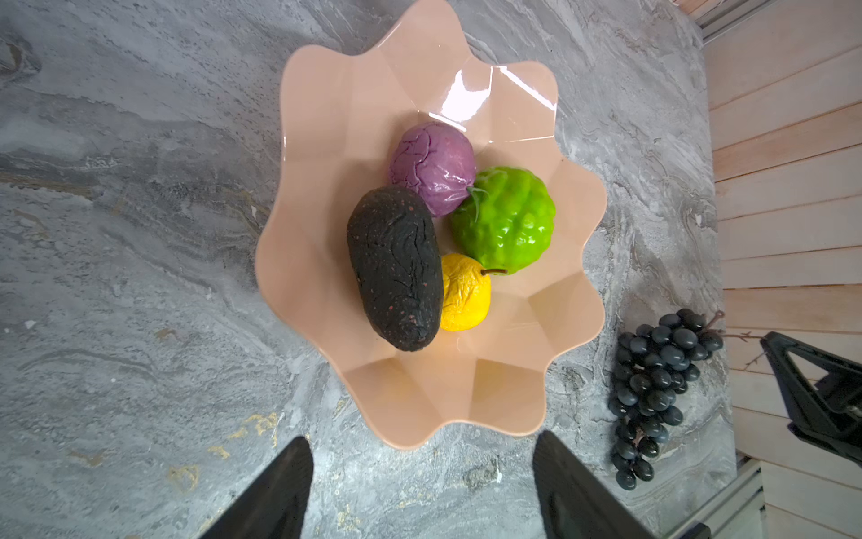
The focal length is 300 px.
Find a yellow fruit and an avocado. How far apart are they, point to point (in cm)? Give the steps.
Yellow fruit: at (465, 276), depth ≈ 19.5 cm
Avocado: at (390, 227), depth ≈ 16.3 cm
Difference across the image ≈ 5.1 cm
Depth difference = 19.5 − 16.3 = 3.2 cm
Distance = √(difference across the image² + depth difference²) = √(5.1² + 3.2²) = 6.0 cm
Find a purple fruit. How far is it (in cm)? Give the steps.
Pixel: (432, 165)
Edges: (401, 138), (467, 190)
Apparent size = √((467 − 401)² + (190 − 138)²) = 84 px
Physical size ≈ 5.2 cm
Depth = focal length × physical size / apparent size = 300 × 5.2 / 84 = 18.6 cm
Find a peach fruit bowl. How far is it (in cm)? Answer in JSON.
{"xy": [351, 99], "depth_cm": 17.9}
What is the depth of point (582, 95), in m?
0.353
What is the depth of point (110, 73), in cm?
16.3
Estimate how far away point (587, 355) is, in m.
0.330
